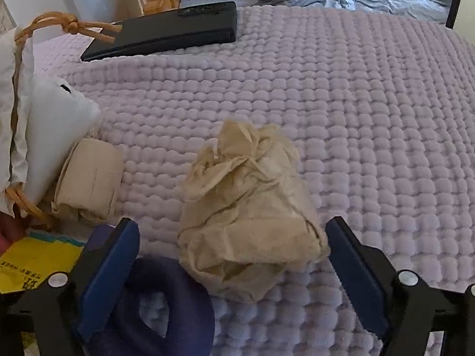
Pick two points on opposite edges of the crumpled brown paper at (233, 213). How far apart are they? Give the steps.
True size ≈ 5.3 cm
Endpoints: (178, 232), (306, 188)
Size in the image = √((306 - 178)² + (232 - 188)²) = 135 px
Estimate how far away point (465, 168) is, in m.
0.135
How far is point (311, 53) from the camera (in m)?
0.220
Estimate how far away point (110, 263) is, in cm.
8.1
